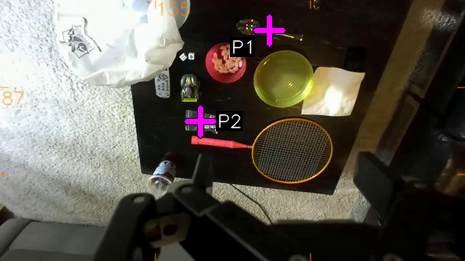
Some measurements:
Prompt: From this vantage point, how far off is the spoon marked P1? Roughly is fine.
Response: 778 mm.

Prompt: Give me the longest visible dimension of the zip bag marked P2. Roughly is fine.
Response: 115 mm.

